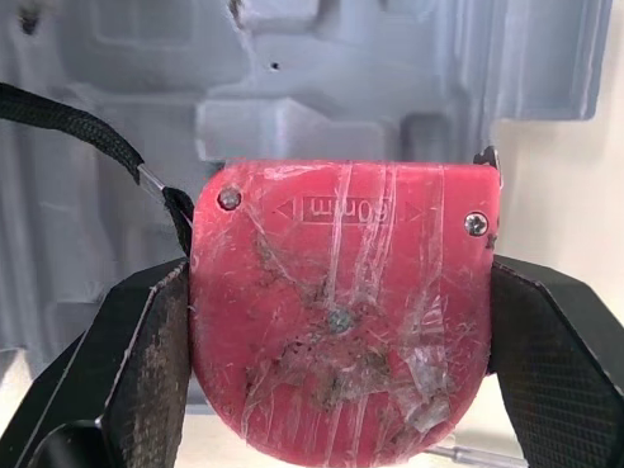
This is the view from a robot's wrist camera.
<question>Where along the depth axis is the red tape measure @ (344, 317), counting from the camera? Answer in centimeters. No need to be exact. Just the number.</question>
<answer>9</answer>
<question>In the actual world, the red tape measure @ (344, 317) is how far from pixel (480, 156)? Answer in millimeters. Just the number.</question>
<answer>51</answer>
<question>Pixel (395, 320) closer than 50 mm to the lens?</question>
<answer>no</answer>
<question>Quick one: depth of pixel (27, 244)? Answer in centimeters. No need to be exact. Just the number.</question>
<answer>11</answer>
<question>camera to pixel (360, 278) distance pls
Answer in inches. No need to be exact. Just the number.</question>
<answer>3</answer>
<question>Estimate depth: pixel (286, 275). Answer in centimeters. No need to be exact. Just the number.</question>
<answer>9</answer>
